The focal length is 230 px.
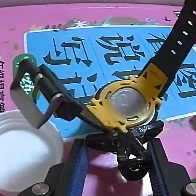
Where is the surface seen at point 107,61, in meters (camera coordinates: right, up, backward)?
(0.008, 0.030, -0.189)

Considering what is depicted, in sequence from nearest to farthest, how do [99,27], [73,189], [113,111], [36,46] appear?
[73,189] → [113,111] → [36,46] → [99,27]

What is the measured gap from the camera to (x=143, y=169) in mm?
111

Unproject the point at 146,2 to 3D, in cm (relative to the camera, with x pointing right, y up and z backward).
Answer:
(6.0, 11.9, -26.5)

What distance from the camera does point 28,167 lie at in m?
0.118

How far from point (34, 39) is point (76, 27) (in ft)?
0.144

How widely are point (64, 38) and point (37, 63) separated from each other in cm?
3.8

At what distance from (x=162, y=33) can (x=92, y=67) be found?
3.77 inches

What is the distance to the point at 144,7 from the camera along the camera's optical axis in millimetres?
259

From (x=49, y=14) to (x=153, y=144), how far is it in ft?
0.570

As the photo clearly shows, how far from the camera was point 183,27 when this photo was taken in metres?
0.125

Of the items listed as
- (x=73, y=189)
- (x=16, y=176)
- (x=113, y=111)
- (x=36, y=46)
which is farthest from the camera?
(x=36, y=46)

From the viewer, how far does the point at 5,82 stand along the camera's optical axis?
0.528 feet

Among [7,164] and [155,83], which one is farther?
[155,83]

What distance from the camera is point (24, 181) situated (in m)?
0.112

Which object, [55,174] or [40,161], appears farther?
[40,161]

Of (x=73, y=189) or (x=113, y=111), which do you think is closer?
(x=73, y=189)

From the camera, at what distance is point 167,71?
142 millimetres

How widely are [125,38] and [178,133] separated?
0.349ft

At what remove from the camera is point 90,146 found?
0.410 ft

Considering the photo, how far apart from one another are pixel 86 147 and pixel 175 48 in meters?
0.079

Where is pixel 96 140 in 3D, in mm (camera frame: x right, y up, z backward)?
(-1, -23, -124)

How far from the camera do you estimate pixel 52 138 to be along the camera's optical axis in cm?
12.6
